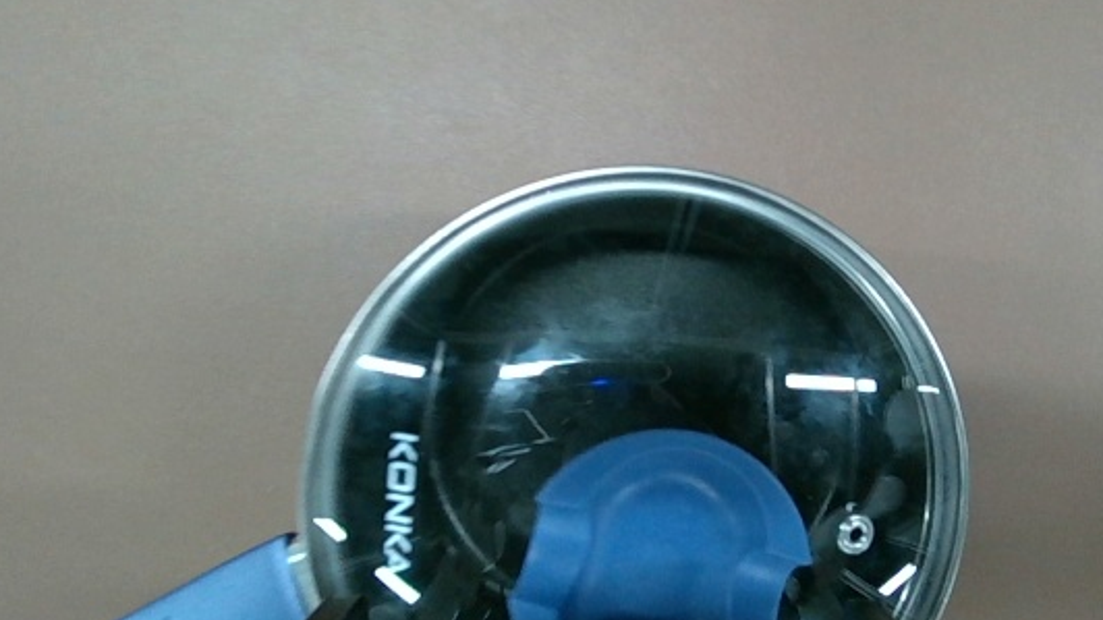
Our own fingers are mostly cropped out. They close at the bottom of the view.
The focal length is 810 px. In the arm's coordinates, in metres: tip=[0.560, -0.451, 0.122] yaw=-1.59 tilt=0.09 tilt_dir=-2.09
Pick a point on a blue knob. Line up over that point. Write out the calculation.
Blue knob: pixel (664, 577)
Spot straight below the gripper: (609, 615)
Offset right in the picture: about 0.011 m
Offset up in the picture: about 0.010 m
Picture right, in the arm's axes = (cos(yaw), sin(yaw)) = (cos(-1.59), sin(-1.59)) = (-0.019, -1.000)
Picture up, in the arm's axes = (-sin(yaw), cos(yaw)) = (1.000, -0.019)
Move = offset right * picture right + offset up * picture up = 0.011 * (-0.019, -1.000) + 0.010 * (1.000, -0.019) = (0.010, -0.011) m
New position = tip + move = (0.560, -0.451) + (0.010, -0.011) = (0.570, -0.462) m
Length of the move = sqrt(0.010^2 + (-0.011)^2) = 0.015 m
Lined up to begin with (within 0.02 m)? 0.015 < 0.02, so yes
